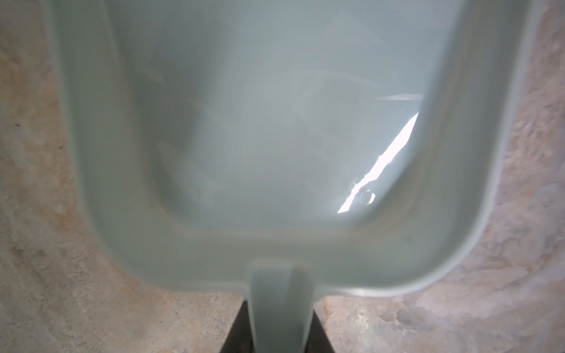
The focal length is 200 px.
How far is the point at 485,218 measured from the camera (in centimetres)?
9.1

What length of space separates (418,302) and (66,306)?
20.8cm

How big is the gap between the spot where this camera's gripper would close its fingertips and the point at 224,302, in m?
0.035

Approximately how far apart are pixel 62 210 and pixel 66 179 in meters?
0.017

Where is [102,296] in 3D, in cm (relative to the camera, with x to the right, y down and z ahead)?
(-10.1, 6.0, 11.6)

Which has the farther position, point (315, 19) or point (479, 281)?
point (479, 281)

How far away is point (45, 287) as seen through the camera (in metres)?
0.115

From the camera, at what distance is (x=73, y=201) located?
95mm

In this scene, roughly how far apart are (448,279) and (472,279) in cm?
1.2

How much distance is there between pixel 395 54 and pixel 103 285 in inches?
6.90

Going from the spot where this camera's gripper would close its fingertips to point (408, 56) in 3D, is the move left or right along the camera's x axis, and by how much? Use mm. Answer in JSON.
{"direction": "right", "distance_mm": 48}

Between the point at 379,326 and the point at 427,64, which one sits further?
the point at 379,326

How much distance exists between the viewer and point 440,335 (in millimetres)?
117

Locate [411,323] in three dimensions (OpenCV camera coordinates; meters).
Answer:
(0.080, 0.074, 0.114)

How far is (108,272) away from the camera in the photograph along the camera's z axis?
0.109m

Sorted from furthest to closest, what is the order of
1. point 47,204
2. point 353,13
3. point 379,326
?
1. point 379,326
2. point 47,204
3. point 353,13

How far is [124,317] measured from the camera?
0.399ft

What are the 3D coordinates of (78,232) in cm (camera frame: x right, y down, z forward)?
(-10.1, 2.2, 10.1)

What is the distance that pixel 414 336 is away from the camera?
0.118 m

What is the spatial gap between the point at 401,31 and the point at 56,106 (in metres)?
0.134

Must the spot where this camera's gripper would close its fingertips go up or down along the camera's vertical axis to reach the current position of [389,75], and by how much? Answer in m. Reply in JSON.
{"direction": "up", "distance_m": 0.088}

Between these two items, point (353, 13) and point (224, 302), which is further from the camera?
point (224, 302)

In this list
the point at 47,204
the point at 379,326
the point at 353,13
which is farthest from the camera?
the point at 379,326

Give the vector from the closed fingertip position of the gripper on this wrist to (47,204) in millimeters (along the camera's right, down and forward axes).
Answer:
(-110, -43, 1)

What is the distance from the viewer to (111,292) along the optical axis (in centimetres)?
11.4

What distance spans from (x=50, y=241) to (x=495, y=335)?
254 mm

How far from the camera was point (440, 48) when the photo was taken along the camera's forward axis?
2.69 inches
